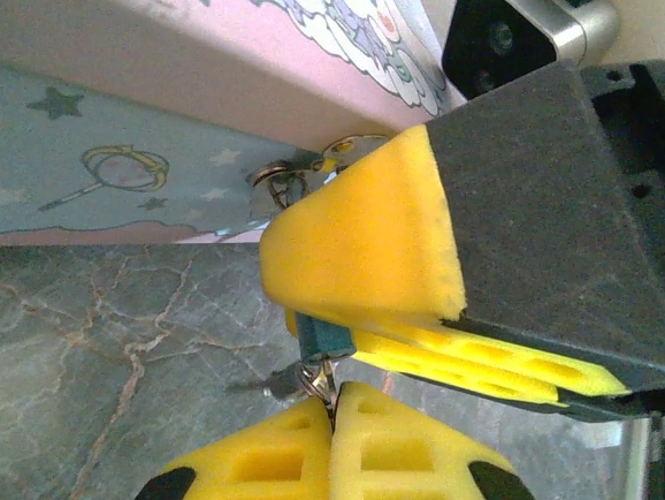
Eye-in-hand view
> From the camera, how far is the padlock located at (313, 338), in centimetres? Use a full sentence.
The padlock located at (313, 338) lies at roughly 9 centimetres from the camera.
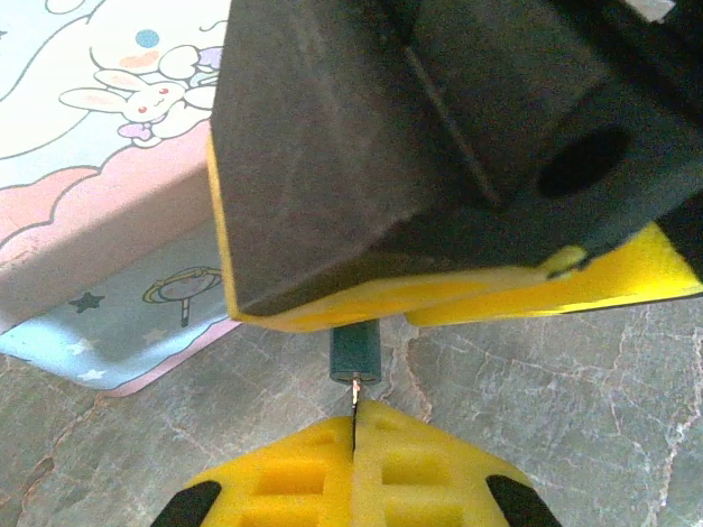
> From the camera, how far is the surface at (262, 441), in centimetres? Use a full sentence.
The surface at (262, 441) lies at roughly 13 centimetres from the camera.
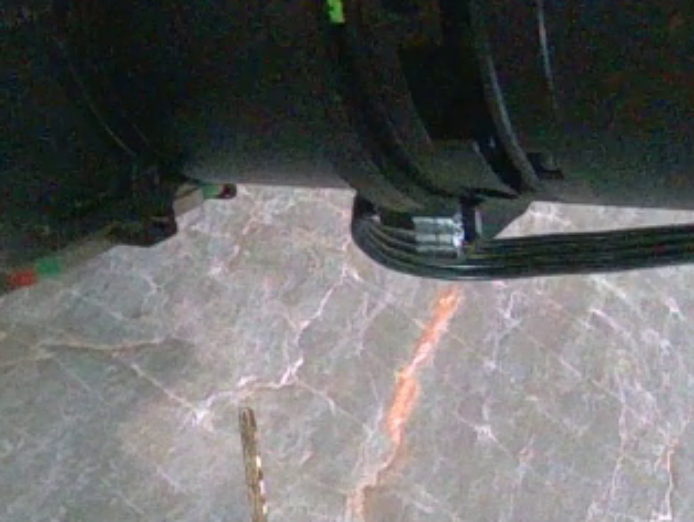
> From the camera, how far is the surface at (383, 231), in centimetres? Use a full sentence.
The surface at (383, 231) lies at roughly 12 centimetres from the camera.
